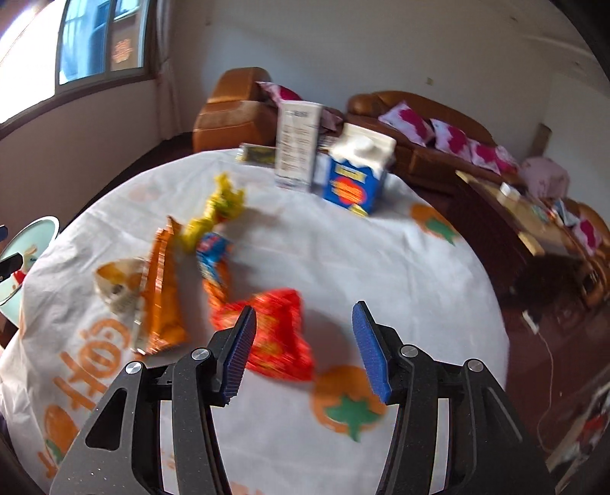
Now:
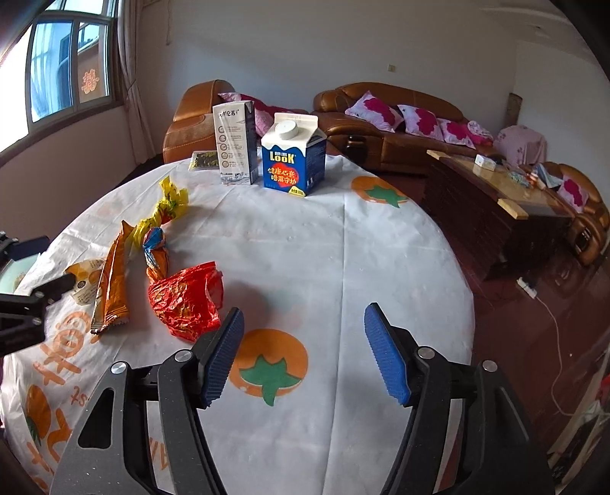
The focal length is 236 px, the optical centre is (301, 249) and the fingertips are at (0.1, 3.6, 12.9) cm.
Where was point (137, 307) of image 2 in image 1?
[193, 327]
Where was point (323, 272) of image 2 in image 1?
[395, 308]
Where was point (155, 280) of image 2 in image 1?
[220, 301]
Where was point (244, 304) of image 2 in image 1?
[323, 338]
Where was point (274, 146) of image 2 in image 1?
[344, 160]
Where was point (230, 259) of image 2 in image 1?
[302, 283]
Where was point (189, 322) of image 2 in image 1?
[278, 361]
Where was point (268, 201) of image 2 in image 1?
[331, 216]
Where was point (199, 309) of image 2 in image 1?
[289, 348]
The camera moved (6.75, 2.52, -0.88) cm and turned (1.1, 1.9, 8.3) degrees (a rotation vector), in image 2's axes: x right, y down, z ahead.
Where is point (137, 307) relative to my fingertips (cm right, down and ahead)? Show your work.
Same point in image 1: (193, 327)
Lens distortion: too large to triangulate
Estimated depth ≈ 17.2 cm
Right of the camera ≈ -15.0 cm
Down from the camera ≈ 5.2 cm
From the fingertips = (right, down, depth) - fingertips = (-15.0, 5.2, 17.2) - (0.1, 3.6, 12.9) = (-15.1, 1.6, 4.3) cm
Between the fingers? no
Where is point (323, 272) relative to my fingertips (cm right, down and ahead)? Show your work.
Same point in image 1: (395, 308)
Lens distortion: too large to triangulate
Estimated depth ≈ 21.1 cm
Right of the camera = (x - centre x) * depth / focal length = (323 - 301) * 21.1 / 236 = 2.0 cm
Down from the camera = (y - centre y) * depth / focal length = (272 - 249) * 21.1 / 236 = 2.1 cm
From the fingertips = (right, down, depth) - fingertips = (2.0, 2.1, 21.1) - (0.1, 3.6, 12.9) = (1.9, -1.5, 8.2) cm
Between the fingers? no
